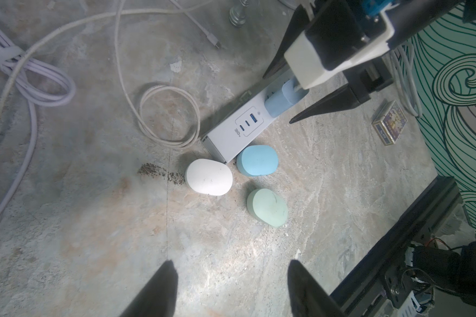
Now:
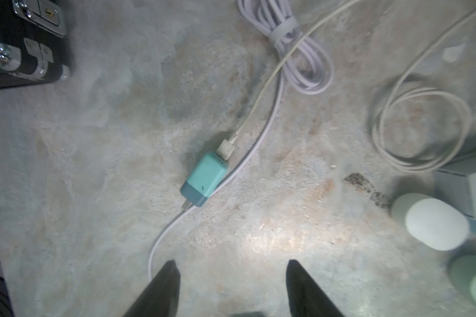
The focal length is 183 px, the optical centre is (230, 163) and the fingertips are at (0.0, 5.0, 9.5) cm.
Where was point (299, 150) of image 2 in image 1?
[81, 161]
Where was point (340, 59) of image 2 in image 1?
[90, 78]
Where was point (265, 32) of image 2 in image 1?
out of view
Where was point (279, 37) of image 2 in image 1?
[1, 62]
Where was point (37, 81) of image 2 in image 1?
out of view
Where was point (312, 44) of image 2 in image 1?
[48, 67]
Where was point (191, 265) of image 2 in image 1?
out of view
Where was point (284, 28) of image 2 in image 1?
[4, 54]
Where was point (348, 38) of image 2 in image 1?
[92, 63]
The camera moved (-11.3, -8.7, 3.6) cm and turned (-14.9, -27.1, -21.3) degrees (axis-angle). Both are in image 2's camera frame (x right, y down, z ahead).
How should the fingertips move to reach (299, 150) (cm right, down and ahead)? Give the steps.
Same point in image 1: (81, 161)
Lens distortion: small
Corrected for the turn = (81, 161) rotated by (14.9, 27.1, 21.3) degrees = (202, 86)
Parallax in x = 202 - 299 = -97 px
Pixels from centre = 202 - 230 = -28 px
Depth = (focal length * move right - pixels from centre * move ahead) / parallax = (183 * (-11.3) - (-28) * 3.6) / (-97) = (-2067.9 - (-100.8)) / (-97) = -1967.1 / (-97) = 20.3 cm
Right of the camera ≈ 7.6 cm
Down from the camera ≈ -1.3 cm
Offset = (right, down, depth) - fingertips = (7.6, -1.3, 20.3) - (0.0, 5.0, 9.5) = (7.6, -6.3, 10.8) cm
Between the fingers? no
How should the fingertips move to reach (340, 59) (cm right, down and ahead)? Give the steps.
Same point in image 1: (90, 78)
Lens distortion: small
Corrected for the turn = (90, 78) rotated by (14.9, 27.1, 21.3) degrees = (228, 2)
Parallax in x = 228 - 340 = -112 px
Pixels from centre = 228 - 230 = -2 px
Depth = (focal length * move right - pixels from centre * move ahead) / parallax = (183 * (-11.3) - (-2) * 3.6) / (-112) = (-2067.9 - (-7.2)) / (-112) = -2060.7 / (-112) = 18.4 cm
Right of the camera ≈ 11.0 cm
Down from the camera ≈ -9.9 cm
Offset = (right, down, depth) - fingertips = (11.0, -9.9, 18.4) - (0.0, 5.0, 9.5) = (11.0, -14.9, 8.9) cm
Between the fingers? no
